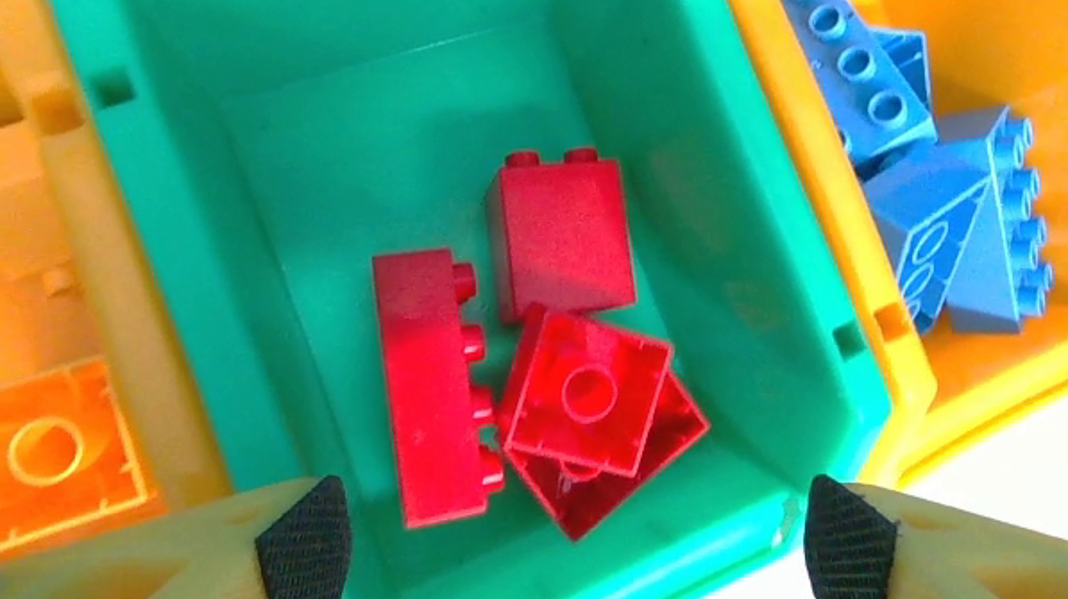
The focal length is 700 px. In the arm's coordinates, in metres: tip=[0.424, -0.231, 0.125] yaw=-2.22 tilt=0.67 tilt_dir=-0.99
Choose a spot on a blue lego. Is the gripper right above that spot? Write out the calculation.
Blue lego: at (881, 115)
Going straight down, the gripper lands at: (497, 452)
Gap right in the picture ≈ 0.099 m
Gap up in the picture ≈ 0.088 m
Picture right, in the arm's axes = (cos(yaw), sin(yaw)) = (cos(-2.22), sin(-2.22)) = (-0.605, -0.797)
Picture up, in the arm's axes = (-sin(yaw), cos(yaw)) = (0.797, -0.605)
Move = gap right × picture right + gap up × picture up = 0.099 × (-0.605, -0.797) + 0.088 × (0.797, -0.605) = (0.010, -0.132) m
Target = tip + move = (0.424, -0.231) + (0.010, -0.132) = (0.434, -0.363) m
Length of the move = √(0.010² + (-0.132)²) = 0.132 m
Lined up (within 0.02 m)? 0.132 ≥ 0.02, so no
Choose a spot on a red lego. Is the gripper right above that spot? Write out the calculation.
Red lego: at (448, 472)
Going straight down, the gripper lands at: (497, 452)
Gap right in the picture ≈ -0.012 m
Gap up in the picture ≈ -0.004 m
Picture right, in the arm's axes = (cos(yaw), sin(yaw)) = (cos(-2.22), sin(-2.22)) = (-0.605, -0.797)
Picture up, in the arm's axes = (-sin(yaw), cos(yaw)) = (0.797, -0.605)
Move = gap right × picture right + gap up × picture up = -0.012 × (-0.605, -0.797) + (-0.004) × (0.797, -0.605) = (0.004, 0.012) m
Target = tip + move = (0.424, -0.231) + (0.004, 0.012) = (0.428, -0.219) m
Length of the move = √(0.004² + 0.012²) = 0.013 m
Lined up (within 0.02 m)? 0.013 < 0.02, so yes
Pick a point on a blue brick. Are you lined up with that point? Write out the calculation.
Blue brick: at (1000, 288)
Going straight down, the gripper lands at: (497, 452)
Gap right in the picture ≈ 0.150 m
Gap up in the picture ≈ 0.044 m
Picture right, in the arm's axes = (cos(yaw), sin(yaw)) = (cos(-2.22), sin(-2.22)) = (-0.605, -0.797)
Picture up, in the arm's axes = (-sin(yaw), cos(yaw)) = (0.797, -0.605)
Move = gap right × picture right + gap up × picture up = 0.150 × (-0.605, -0.797) + 0.044 × (0.797, -0.605) = (-0.056, -0.146) m
Target = tip + move = (0.424, -0.231) + (-0.056, -0.146) = (0.368, -0.377) m
Length of the move = √((-0.056)² + (-0.146)²) = 0.156 m
Lined up (within 0.02 m)? 0.156 ≥ 0.02, so no
